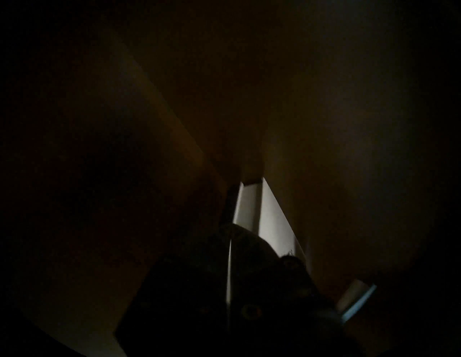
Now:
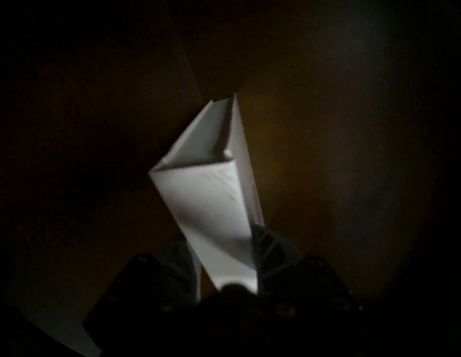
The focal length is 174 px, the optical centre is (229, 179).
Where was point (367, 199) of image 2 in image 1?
[392, 169]
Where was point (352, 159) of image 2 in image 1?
[369, 117]
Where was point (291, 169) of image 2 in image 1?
[287, 145]
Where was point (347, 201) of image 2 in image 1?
[367, 175]
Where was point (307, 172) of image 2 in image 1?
[310, 145]
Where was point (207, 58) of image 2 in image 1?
[135, 18]
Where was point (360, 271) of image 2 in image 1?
[385, 247]
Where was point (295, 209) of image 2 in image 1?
[301, 193]
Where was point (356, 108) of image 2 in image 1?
[365, 41]
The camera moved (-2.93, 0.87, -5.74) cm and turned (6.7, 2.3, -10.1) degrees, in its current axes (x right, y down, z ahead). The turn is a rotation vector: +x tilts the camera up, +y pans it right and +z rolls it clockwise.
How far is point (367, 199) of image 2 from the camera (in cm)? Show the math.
Same point in image 1: (392, 169)
Lens distortion: too large to triangulate
Estimated depth ≈ 21.5 cm
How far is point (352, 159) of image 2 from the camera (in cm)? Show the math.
Same point in image 1: (369, 117)
Lens distortion: too large to triangulate
Estimated depth ≈ 19.1 cm
